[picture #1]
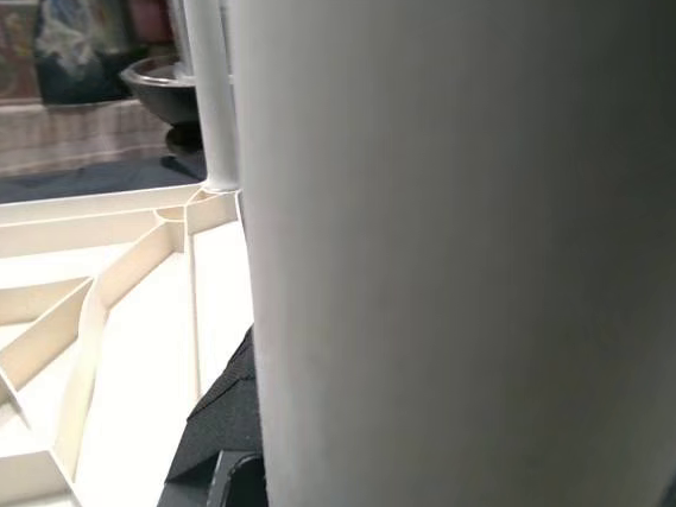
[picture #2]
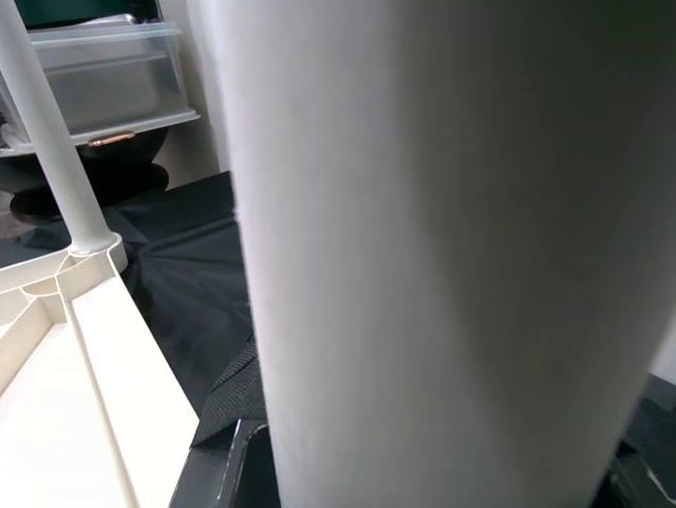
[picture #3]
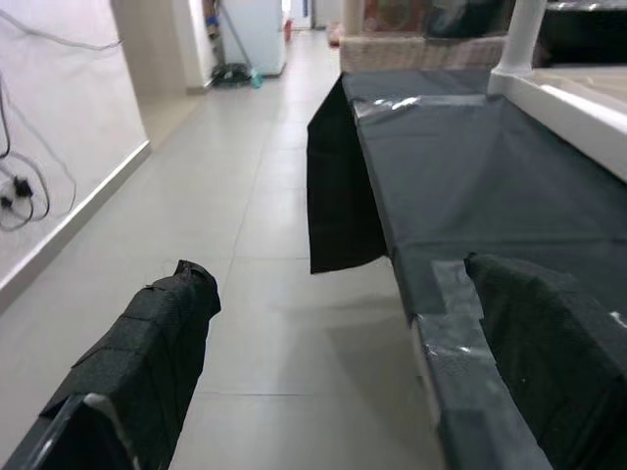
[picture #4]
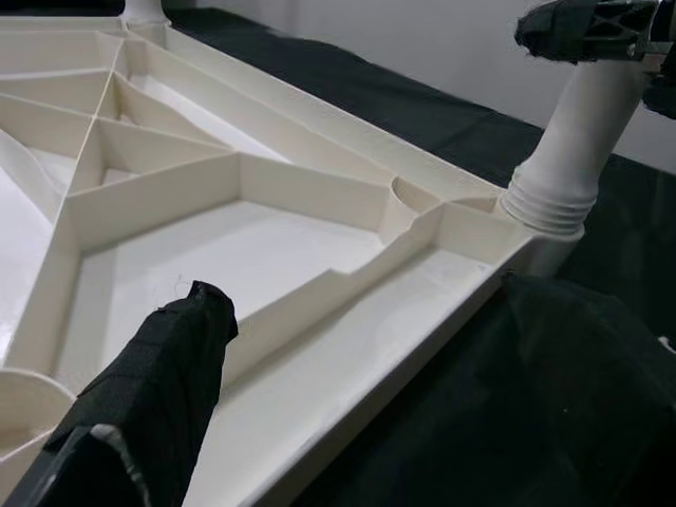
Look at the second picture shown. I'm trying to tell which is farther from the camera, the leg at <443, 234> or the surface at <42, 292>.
surface at <42, 292>
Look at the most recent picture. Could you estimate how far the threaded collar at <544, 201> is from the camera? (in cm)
26.0
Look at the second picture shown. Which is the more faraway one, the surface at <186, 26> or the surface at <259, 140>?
surface at <186, 26>
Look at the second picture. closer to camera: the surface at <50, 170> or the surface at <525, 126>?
surface at <525, 126>
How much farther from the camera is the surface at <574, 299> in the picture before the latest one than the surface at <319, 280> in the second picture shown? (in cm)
2.4
